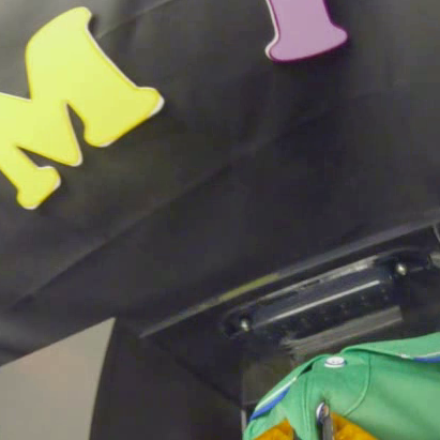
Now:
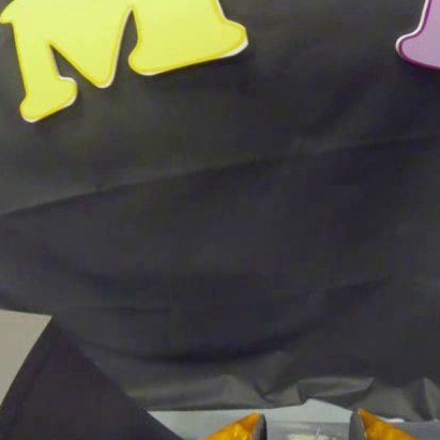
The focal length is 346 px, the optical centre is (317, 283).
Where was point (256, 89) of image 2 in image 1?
[186, 126]
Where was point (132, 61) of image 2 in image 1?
[89, 139]
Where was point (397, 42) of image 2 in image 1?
[267, 51]
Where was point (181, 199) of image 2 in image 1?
[173, 221]
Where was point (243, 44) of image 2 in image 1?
[160, 100]
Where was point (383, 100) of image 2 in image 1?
[279, 96]
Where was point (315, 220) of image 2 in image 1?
[278, 199]
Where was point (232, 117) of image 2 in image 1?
[180, 151]
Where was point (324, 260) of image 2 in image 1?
[302, 227]
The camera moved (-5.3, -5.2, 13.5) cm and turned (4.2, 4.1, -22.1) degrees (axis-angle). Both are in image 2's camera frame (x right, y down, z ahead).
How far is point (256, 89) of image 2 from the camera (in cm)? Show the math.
Same point in image 1: (186, 126)
Lens distortion: too large to triangulate
Estimated depth: about 35.4 cm
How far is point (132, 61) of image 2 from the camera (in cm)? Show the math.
Same point in image 1: (89, 139)
Lens distortion: too large to triangulate
Estimated depth: about 28.2 cm
